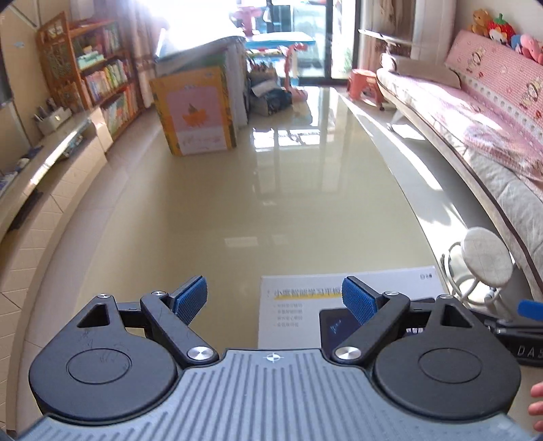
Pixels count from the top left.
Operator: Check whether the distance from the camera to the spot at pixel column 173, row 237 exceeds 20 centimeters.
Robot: Yes.
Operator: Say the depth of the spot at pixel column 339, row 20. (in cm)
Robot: 175.3 centimeters.
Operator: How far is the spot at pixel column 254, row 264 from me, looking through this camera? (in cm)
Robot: 41.7 centimeters.
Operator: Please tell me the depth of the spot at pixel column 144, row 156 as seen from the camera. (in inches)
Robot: 26.4 inches.
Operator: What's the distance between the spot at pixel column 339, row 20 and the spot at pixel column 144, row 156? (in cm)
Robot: 221.5 centimeters.
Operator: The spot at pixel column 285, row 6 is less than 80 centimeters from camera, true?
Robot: No.
